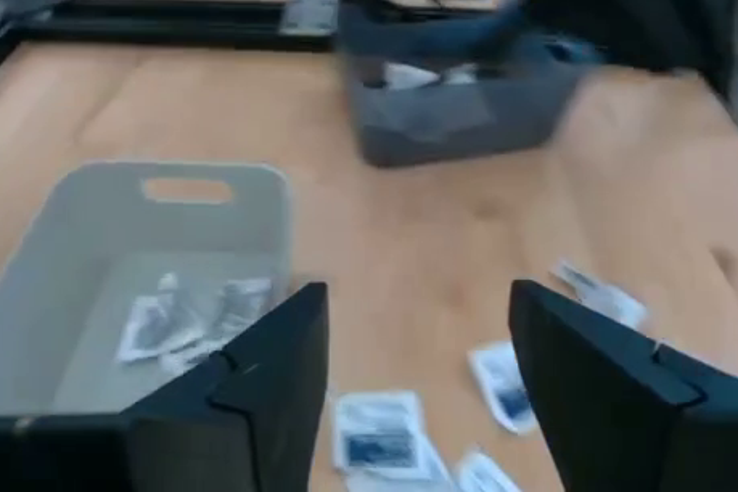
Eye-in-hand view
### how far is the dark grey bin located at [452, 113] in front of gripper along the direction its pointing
~30.8 cm.

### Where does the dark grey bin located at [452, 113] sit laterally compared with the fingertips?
5.5 cm to the right.

